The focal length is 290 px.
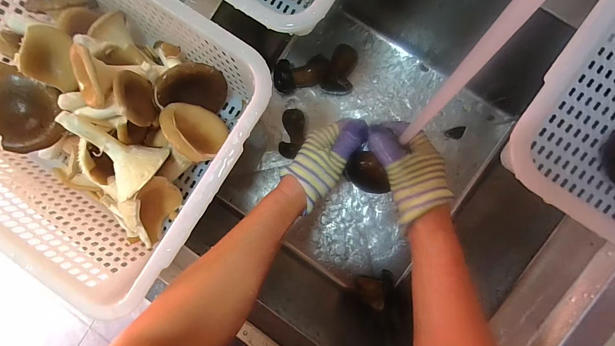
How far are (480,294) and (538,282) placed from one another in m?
0.07

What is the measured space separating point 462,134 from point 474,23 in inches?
7.94

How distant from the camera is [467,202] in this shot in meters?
0.58

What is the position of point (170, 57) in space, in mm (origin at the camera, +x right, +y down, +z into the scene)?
(-166, -140, 353)

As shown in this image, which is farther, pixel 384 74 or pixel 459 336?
pixel 384 74

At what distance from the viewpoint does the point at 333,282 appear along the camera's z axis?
0.62 m

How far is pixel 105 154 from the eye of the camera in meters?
0.32

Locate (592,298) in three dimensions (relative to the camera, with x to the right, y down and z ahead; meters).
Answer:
(0.320, 0.142, 0.326)

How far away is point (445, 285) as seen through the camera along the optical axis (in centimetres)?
28.3

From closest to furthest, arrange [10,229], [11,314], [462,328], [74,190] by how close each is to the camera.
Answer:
[462,328] → [10,229] → [74,190] → [11,314]

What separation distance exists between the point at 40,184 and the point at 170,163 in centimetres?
18.3

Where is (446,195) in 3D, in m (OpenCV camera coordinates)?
(0.144, 0.023, 0.299)

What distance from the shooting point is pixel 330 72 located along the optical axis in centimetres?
58.6

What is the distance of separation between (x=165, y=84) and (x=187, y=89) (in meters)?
0.03

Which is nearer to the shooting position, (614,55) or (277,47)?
(614,55)

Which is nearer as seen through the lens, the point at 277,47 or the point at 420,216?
the point at 420,216

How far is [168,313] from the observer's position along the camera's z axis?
0.851 ft

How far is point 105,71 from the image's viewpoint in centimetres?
28.1

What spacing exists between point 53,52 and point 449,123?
2.080ft

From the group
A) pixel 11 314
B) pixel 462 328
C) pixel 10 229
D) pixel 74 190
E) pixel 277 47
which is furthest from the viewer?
pixel 11 314

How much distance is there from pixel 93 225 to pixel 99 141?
0.12 m

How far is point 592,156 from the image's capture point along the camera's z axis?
325 millimetres

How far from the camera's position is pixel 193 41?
342 mm
